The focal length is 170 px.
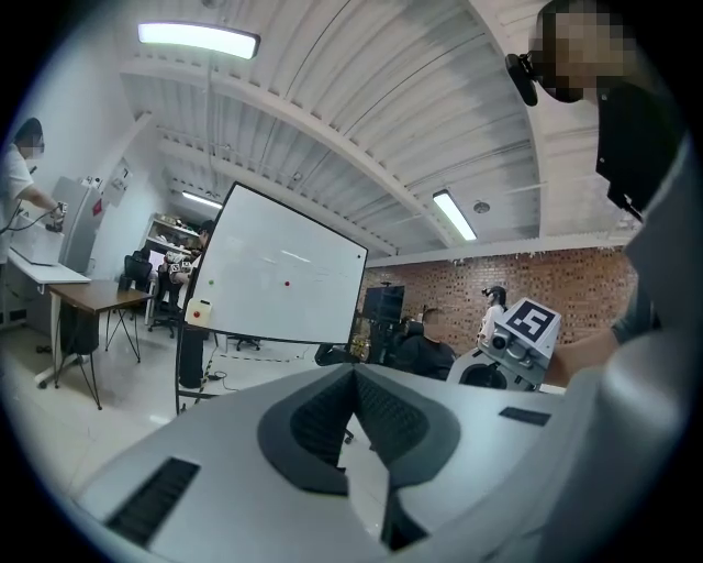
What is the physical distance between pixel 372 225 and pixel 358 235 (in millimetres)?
457

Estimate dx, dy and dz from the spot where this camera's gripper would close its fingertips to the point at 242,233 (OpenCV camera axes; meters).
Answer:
(-0.778, -0.344, 0.900)

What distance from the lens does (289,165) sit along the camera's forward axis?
250.5cm

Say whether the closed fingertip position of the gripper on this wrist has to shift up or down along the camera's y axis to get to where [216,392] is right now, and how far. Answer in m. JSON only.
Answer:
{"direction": "down", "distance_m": 1.239}

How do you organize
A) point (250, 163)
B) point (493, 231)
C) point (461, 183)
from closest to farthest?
point (461, 183) → point (250, 163) → point (493, 231)

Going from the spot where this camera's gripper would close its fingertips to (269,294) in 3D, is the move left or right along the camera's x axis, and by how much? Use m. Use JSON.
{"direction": "left", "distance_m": 0.615}

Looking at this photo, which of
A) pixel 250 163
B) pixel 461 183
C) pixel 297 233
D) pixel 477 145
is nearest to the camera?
pixel 297 233

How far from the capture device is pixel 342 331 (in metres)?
1.550

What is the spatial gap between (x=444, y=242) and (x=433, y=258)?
22.62 inches

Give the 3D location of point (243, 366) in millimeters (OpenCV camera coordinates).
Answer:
(-1697, 1406, 2101)

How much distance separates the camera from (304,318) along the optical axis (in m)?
1.300

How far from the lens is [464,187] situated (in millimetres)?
2180

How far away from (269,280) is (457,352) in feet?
11.856

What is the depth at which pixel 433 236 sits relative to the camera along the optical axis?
394.2cm

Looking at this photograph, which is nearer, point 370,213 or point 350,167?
point 350,167

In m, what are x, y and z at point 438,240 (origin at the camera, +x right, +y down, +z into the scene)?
(2.203, -0.914, 3.976)

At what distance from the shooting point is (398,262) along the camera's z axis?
15.798 ft

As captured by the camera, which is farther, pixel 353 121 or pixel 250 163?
pixel 250 163

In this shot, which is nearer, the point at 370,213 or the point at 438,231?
the point at 438,231

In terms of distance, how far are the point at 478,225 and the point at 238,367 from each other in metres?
5.081

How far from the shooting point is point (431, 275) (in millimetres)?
3916

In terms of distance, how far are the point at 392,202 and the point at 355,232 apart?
1.375 meters

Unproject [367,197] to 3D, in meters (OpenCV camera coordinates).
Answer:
(0.274, -1.540, 3.087)

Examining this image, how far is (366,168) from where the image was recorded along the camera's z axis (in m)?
2.069

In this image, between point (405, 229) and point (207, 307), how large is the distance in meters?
4.043

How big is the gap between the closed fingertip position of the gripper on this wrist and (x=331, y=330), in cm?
144.3

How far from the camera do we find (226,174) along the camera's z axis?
247.1 centimetres
